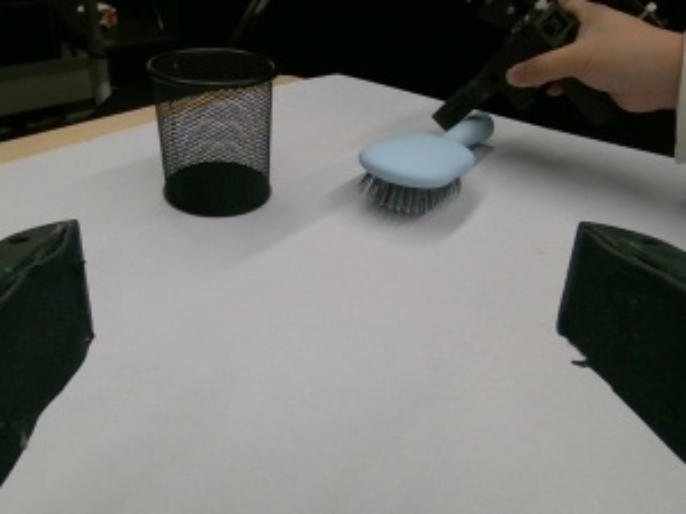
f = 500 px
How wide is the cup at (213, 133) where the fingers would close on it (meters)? Approximately 0.076 meters.
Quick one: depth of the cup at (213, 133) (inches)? Approximately 12.8 inches.
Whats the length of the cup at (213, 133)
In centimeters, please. Approximately 12.7 centimeters.
